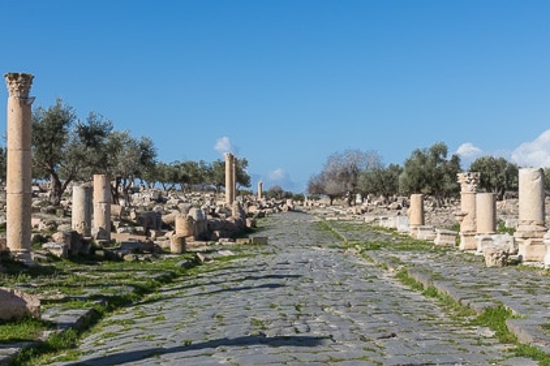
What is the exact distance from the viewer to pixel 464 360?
8.02m

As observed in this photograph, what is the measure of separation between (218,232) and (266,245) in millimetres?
4046

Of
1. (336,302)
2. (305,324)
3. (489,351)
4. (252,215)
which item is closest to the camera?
(489,351)

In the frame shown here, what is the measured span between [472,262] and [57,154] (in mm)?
26626

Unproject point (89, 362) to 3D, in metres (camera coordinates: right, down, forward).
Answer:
(-1.87, 1.81, 7.98)

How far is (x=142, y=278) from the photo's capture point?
54.8 ft

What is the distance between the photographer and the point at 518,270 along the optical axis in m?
17.8

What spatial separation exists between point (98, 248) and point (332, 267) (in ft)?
23.1

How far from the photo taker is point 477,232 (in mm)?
24939

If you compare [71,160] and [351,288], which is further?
[71,160]

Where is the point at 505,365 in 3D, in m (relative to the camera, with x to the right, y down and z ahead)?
(2.24, 1.78, 7.78)

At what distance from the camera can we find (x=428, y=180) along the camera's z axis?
72148 mm

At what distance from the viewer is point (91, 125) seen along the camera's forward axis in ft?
148

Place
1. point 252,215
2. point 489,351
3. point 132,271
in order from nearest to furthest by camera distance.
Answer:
point 489,351 → point 132,271 → point 252,215

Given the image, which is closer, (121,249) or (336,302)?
(336,302)

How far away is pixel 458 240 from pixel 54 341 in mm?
21559

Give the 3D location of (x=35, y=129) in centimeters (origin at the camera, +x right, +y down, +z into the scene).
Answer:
(-1184, -264, 3979)

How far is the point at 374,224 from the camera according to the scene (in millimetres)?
48762

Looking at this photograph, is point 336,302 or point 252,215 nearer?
point 336,302

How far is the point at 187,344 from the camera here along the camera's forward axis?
8794mm

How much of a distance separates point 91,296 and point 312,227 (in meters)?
32.0

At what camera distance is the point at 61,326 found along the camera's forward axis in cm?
1036

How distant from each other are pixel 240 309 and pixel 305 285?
3.72 m
